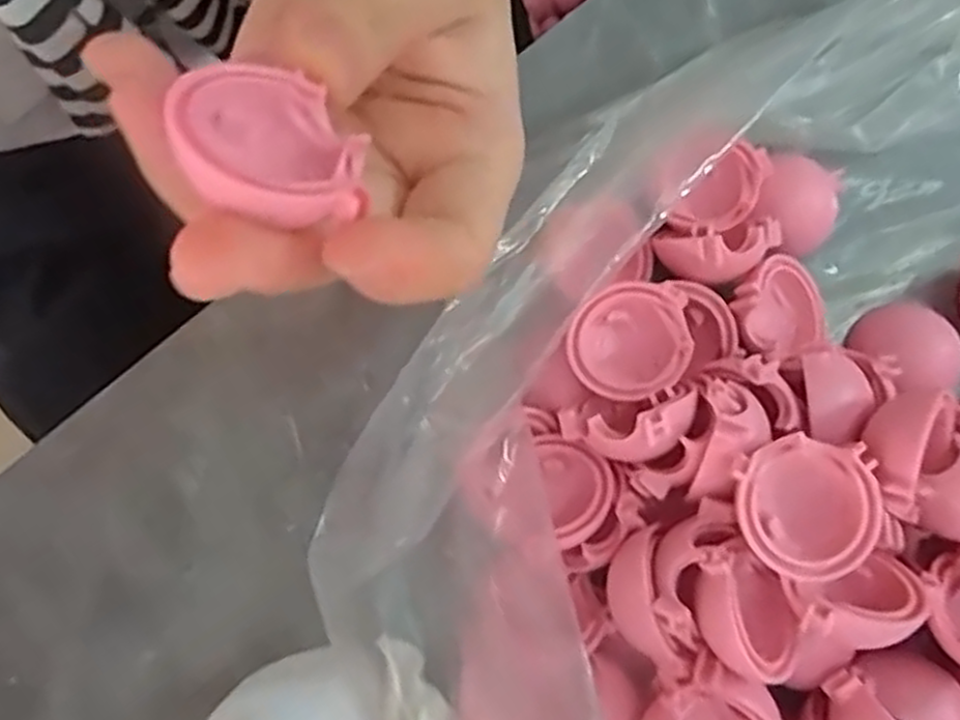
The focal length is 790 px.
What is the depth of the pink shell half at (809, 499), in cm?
16.9
